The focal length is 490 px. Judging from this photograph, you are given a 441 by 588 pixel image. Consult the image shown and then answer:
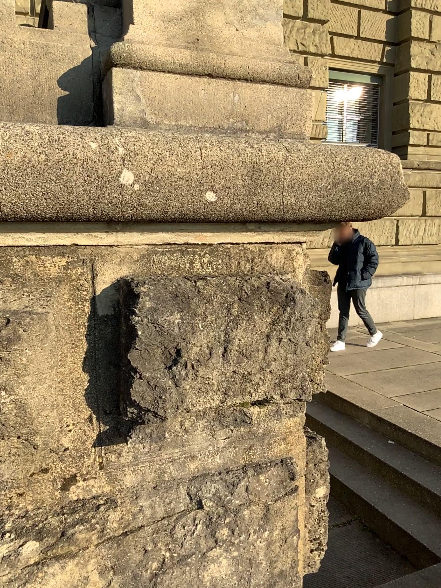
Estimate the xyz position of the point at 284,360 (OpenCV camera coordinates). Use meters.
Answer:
(0.13, 0.15, 0.97)

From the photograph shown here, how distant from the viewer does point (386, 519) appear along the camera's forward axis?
10.9 ft

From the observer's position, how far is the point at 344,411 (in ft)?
15.0

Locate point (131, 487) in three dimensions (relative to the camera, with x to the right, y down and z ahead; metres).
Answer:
(-0.17, 0.39, 0.96)

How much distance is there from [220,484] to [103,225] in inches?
23.1

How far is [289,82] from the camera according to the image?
1013 millimetres

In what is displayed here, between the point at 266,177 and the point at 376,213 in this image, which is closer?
the point at 266,177

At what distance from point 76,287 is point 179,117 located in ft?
1.24

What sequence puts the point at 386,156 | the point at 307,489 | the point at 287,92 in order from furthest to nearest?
the point at 307,489 > the point at 287,92 > the point at 386,156

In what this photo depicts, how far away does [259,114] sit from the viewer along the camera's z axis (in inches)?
39.3

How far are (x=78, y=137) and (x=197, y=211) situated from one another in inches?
8.8

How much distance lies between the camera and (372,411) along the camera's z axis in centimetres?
430

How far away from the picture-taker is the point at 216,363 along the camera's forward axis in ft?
2.98

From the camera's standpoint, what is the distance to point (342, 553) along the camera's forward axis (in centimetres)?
315

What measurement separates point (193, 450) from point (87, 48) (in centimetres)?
84

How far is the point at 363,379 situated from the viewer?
4945 millimetres

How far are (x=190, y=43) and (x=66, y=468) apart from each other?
86 centimetres

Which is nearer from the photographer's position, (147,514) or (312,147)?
(312,147)

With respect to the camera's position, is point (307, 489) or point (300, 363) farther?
point (307, 489)

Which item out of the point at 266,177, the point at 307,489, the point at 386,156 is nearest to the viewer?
the point at 266,177

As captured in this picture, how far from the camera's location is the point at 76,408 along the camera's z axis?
0.92 meters

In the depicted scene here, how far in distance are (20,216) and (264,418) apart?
2.01 feet

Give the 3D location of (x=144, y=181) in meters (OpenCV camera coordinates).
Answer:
(-0.12, -0.17, 0.78)
